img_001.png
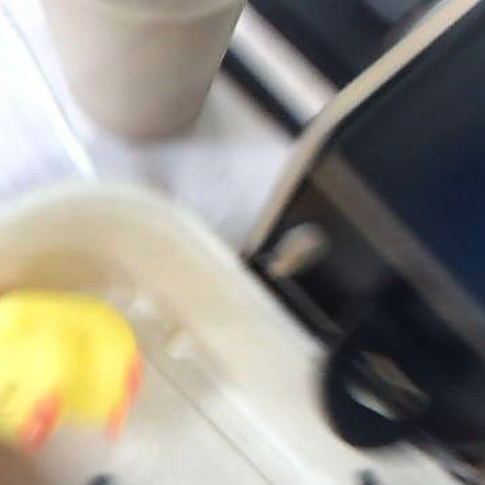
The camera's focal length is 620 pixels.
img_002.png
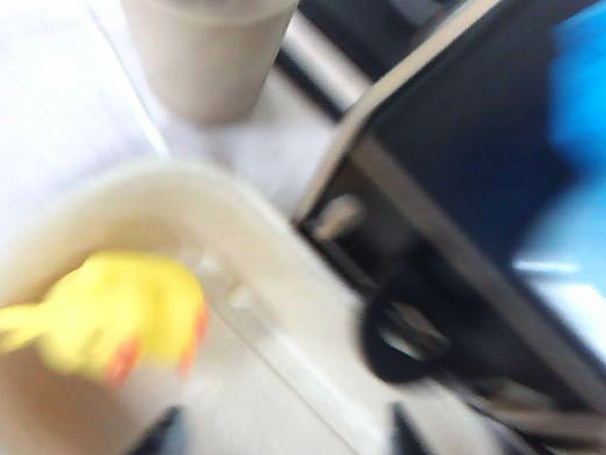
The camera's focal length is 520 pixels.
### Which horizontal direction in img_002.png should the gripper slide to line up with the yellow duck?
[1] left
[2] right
[1]

